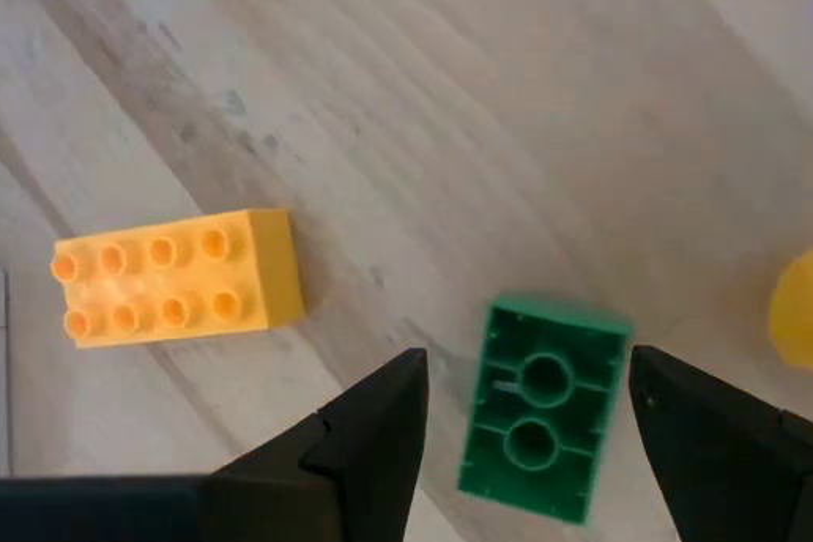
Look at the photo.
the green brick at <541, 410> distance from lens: 11 centimetres
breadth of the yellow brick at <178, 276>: 3 centimetres
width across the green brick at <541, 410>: 3 centimetres
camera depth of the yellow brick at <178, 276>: 13 centimetres
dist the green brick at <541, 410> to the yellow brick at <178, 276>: 10 centimetres
